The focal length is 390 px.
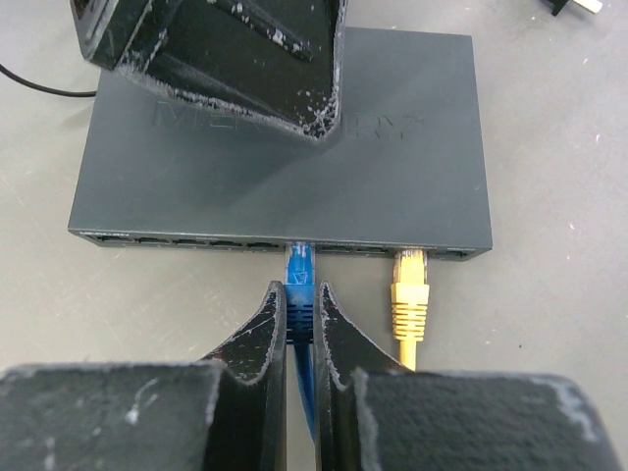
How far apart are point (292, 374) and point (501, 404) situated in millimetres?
42

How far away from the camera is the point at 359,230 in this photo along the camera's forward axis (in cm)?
14.4

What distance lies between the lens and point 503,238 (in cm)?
17.4

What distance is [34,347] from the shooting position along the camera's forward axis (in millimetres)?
149

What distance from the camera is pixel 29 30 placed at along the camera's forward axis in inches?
7.47

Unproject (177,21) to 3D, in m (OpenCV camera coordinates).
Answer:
(-0.031, -0.049, 0.085)

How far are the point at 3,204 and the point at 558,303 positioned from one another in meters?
0.245

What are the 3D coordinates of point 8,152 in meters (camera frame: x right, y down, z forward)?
(-0.137, -0.039, 0.171)

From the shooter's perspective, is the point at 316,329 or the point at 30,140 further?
the point at 30,140

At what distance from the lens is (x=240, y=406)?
35mm

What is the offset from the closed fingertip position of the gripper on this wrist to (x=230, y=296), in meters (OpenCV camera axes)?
(-0.031, 0.004, 0.010)

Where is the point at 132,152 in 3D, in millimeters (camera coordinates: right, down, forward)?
(-70, -33, 147)

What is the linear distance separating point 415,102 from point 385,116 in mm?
15

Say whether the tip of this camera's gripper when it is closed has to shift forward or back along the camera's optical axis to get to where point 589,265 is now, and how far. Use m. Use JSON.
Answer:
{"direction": "forward", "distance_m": 0.024}

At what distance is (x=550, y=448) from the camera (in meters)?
0.030

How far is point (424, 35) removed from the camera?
171 mm

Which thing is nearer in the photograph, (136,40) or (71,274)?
(136,40)

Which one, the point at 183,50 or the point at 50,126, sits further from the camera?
the point at 50,126

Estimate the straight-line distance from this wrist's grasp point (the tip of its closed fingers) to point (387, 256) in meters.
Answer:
0.040

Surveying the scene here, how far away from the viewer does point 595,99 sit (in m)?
0.199

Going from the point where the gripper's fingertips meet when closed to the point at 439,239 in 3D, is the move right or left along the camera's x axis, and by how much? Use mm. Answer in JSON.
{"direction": "right", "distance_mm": 51}

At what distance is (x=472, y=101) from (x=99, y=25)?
0.466 ft

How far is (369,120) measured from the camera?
15.7cm

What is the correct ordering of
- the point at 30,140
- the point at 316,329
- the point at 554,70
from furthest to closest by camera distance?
the point at 554,70, the point at 30,140, the point at 316,329

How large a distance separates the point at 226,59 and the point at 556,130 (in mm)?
174

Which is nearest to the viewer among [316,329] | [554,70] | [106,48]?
[106,48]

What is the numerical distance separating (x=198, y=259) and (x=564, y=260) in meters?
0.163
